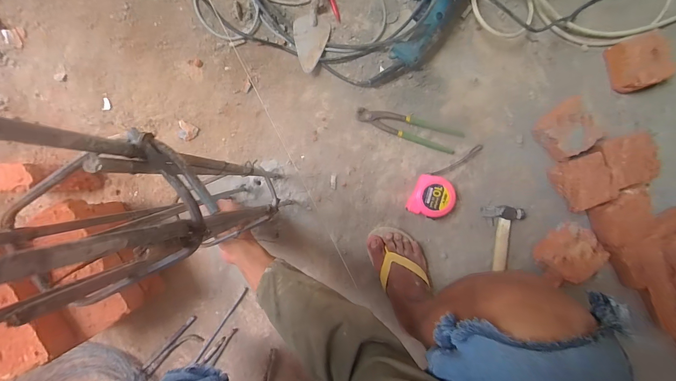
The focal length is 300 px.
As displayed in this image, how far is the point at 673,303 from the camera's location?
1.978 feet

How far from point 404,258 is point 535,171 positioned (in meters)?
0.341

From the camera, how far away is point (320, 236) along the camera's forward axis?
654 millimetres

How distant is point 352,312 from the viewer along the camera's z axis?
400mm

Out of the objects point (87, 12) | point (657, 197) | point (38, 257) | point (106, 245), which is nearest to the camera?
point (38, 257)

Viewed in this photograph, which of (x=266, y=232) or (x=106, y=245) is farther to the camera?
(x=266, y=232)

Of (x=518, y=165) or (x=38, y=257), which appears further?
(x=518, y=165)

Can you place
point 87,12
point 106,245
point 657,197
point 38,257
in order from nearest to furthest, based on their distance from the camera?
1. point 38,257
2. point 106,245
3. point 87,12
4. point 657,197

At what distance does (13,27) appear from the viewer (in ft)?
1.977

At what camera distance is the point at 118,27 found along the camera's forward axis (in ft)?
1.997

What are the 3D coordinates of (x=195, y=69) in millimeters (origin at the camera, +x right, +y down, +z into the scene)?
(-292, -248, 622)

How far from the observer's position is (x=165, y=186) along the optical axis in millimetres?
631

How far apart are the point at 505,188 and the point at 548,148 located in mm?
116

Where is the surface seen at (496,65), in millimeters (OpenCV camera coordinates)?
(334, -265, 642)

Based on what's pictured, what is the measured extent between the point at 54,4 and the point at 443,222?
91.1 centimetres

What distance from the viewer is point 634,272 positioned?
0.639 m

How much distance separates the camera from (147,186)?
0.627m

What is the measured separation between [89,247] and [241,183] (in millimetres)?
530

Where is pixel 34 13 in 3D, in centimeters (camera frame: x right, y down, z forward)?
(-60.3, -35.1, 60.4)

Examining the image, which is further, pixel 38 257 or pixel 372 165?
pixel 372 165

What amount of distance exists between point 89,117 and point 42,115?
0.280 feet

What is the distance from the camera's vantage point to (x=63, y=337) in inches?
18.62

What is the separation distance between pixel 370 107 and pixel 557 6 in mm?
435
